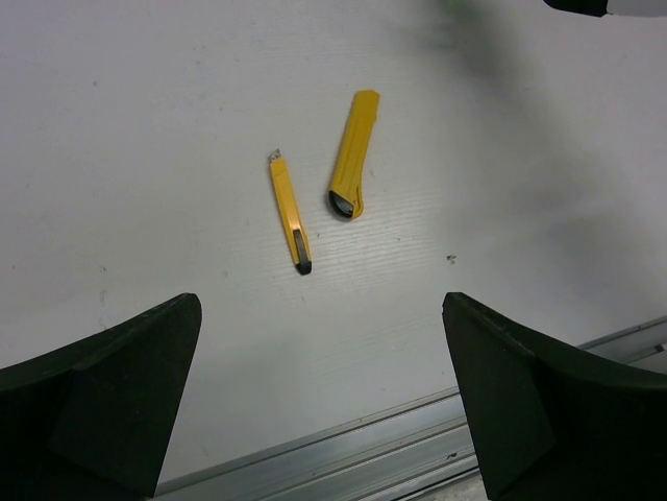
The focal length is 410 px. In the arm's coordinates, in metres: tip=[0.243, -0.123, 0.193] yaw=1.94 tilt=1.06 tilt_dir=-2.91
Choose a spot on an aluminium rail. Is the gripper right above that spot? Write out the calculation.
Aluminium rail: pixel (344, 454)
Spot straight below the gripper: (275, 311)
Gap right in the image ≈ 0.059 m
Gap up in the image ≈ -0.117 m
Image right, in the arm's axes = (cos(yaw), sin(yaw)) = (cos(1.94), sin(1.94)) = (-0.361, 0.933)
Image up, in the arm's axes = (-sin(yaw), cos(yaw)) = (-0.933, -0.361)
Move = gap right × image right + gap up × image up = 0.059 × (-0.361, 0.933) + (-0.117) × (-0.933, -0.361) = (0.088, 0.097) m
New position = tip + move = (0.243, -0.123) + (0.088, 0.097) = (0.331, -0.026) m
Distance to move = √(0.088² + 0.097²) = 0.131 m
Lined up (within 0.02 m)? 0.131 ≥ 0.02, so no
